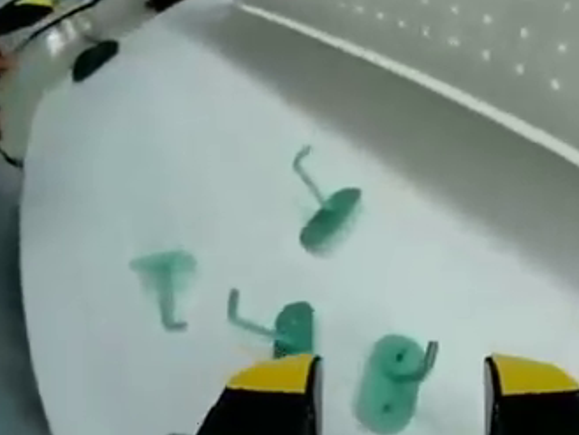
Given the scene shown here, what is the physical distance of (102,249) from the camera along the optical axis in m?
0.265

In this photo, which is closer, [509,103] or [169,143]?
[509,103]

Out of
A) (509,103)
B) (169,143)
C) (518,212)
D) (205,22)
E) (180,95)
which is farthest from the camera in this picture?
(205,22)

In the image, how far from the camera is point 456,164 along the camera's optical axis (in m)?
0.212

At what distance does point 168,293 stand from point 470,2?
25.8 centimetres

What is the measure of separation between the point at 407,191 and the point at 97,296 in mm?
225

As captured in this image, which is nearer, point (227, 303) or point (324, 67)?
point (227, 303)

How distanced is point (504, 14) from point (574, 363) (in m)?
0.194

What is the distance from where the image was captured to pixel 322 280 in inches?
7.69

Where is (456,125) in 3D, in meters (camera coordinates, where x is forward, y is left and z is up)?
(0.231, -0.113, 0.063)

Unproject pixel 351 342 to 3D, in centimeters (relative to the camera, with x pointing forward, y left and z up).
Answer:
(17.1, -2.7, -6.0)

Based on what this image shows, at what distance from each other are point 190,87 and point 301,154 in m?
0.192

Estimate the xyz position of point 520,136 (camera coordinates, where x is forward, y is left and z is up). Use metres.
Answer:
(0.208, -0.151, 0.053)

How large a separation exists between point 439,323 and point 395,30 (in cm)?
22.1

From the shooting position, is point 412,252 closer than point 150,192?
Yes

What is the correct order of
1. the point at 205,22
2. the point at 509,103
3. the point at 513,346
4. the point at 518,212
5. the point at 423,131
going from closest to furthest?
the point at 513,346, the point at 518,212, the point at 509,103, the point at 423,131, the point at 205,22

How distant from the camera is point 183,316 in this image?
0.684 feet

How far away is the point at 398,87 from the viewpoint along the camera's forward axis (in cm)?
27.3

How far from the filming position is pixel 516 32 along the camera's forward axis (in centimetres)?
16.5

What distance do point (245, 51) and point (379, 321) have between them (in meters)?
0.335

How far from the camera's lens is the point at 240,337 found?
0.190 metres

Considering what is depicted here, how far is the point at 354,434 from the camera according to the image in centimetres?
14.4

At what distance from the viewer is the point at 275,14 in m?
0.416
